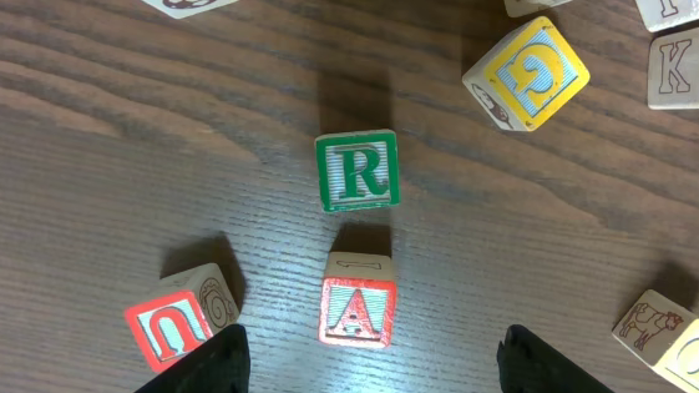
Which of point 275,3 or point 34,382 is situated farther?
point 34,382

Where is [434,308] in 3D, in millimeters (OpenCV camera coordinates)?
(41, 54, 193)

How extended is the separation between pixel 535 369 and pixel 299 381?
15.6 centimetres

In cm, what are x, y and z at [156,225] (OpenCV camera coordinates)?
(-8.7, 1.3, 18.7)

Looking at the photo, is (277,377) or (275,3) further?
(277,377)

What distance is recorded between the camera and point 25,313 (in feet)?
0.646

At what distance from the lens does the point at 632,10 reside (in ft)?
0.542

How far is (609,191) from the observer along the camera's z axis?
18.0cm

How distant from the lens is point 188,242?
188 millimetres

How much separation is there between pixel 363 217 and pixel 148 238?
0.098 m

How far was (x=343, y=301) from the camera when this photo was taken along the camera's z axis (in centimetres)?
16.0

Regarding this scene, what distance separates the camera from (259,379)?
0.202m

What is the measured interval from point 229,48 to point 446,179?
0.355ft

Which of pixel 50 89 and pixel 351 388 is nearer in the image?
pixel 50 89

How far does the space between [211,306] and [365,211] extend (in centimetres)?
7.7

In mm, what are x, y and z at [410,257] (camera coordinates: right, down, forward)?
(29, 29, 188)

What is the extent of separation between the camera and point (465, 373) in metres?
0.199

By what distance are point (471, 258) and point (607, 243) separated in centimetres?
6.6

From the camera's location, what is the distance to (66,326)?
0.198m

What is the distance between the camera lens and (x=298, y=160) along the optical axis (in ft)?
0.591

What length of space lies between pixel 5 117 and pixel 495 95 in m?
0.202
